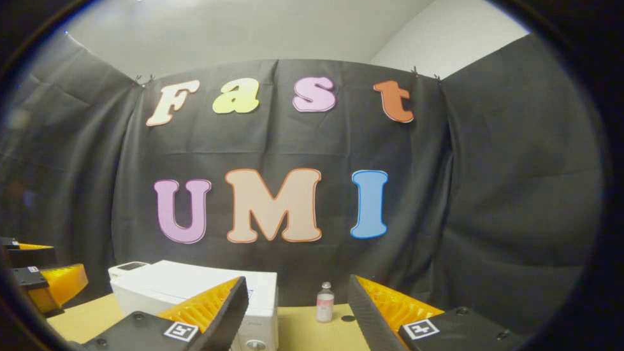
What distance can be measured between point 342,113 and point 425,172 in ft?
1.536

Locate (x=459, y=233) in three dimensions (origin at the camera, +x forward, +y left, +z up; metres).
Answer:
(0.698, -0.662, -0.269)

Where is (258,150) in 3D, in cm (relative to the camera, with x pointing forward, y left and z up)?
(78.6, 21.1, 11.8)

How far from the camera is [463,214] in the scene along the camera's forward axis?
0.702 meters

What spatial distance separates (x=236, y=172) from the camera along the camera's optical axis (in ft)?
2.482

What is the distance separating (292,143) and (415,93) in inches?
29.23

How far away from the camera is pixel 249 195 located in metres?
0.743

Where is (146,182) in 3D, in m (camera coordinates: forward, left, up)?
(0.702, 0.746, -0.015)

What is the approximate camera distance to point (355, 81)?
2.912ft

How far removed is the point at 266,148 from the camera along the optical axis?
0.792m

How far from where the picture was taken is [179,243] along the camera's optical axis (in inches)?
26.40

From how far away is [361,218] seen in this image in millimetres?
770

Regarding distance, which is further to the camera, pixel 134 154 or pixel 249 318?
pixel 134 154

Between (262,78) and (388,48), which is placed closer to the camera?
(262,78)

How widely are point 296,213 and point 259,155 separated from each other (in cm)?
29.2

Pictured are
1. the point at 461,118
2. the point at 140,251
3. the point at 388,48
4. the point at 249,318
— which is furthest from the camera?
the point at 388,48

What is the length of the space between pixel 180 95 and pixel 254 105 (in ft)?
1.410

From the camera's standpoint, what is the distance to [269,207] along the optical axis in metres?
0.741

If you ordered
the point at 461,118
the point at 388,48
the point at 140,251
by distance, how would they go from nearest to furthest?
the point at 140,251
the point at 461,118
the point at 388,48

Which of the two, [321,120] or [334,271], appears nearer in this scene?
[334,271]

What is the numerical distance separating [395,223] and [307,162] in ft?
1.529

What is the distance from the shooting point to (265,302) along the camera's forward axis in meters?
0.358

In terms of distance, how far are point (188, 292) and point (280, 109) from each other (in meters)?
0.816
